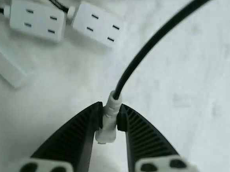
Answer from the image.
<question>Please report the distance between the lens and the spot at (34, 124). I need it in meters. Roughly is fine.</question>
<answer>0.22 m</answer>
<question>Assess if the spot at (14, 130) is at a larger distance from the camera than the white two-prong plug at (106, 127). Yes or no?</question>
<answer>Yes</answer>
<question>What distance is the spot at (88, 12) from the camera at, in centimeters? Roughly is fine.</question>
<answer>17 cm</answer>
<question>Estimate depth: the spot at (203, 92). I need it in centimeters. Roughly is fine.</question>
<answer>21 cm</answer>
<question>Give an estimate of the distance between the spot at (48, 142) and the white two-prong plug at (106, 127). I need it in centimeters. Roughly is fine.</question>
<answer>5 cm</answer>
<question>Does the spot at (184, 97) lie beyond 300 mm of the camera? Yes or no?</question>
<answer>No</answer>
